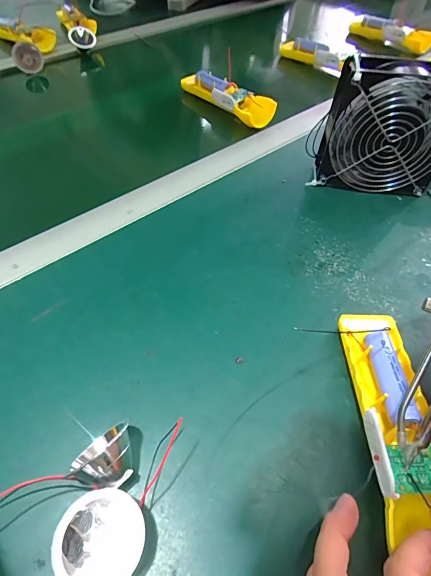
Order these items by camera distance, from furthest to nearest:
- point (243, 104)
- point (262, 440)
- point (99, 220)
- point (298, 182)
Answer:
point (243, 104), point (298, 182), point (99, 220), point (262, 440)

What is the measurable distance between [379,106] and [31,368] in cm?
36.9

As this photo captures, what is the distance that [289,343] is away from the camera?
0.284m

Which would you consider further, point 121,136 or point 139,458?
point 121,136

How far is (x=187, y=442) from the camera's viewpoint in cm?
23.5

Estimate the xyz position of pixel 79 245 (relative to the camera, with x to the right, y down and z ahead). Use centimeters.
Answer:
(-13.0, -4.1, 33.8)

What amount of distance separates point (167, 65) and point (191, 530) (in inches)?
36.80

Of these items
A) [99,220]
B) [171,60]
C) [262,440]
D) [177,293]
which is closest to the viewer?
[262,440]

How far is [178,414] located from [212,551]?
0.080m

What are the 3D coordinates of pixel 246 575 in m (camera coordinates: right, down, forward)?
(0.017, 0.158, 0.195)

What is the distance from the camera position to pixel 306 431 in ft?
0.796

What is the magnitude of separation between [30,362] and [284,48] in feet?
2.106

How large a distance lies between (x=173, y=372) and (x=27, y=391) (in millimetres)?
104

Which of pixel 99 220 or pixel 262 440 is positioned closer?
pixel 262 440

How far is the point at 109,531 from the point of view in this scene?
0.606ft

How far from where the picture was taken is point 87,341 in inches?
11.05

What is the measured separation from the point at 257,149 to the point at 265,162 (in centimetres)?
2.7

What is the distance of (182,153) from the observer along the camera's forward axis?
1008 millimetres

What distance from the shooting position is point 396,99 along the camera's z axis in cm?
31.7

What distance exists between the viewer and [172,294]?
12.09 inches

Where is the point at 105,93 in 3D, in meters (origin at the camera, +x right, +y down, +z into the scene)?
(-0.293, -0.516, 0.941)

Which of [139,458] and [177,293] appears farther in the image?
[177,293]

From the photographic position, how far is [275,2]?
821 mm
